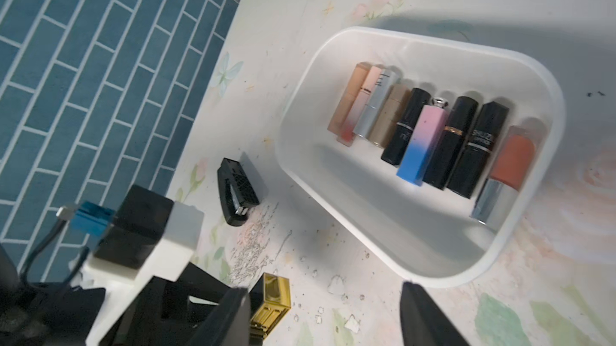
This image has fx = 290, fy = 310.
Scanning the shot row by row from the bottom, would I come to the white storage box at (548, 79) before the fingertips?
No.
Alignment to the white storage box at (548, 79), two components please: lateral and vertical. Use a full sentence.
Lining the jaws up with the white storage box at (548, 79) requires a translation of 14.6 cm to the right and 3.3 cm up.
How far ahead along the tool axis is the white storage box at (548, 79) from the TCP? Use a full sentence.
Only counting the approach direction, the white storage box at (548, 79) is forward of the fingertip plane by 11.8 cm.
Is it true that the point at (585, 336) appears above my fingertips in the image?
No.
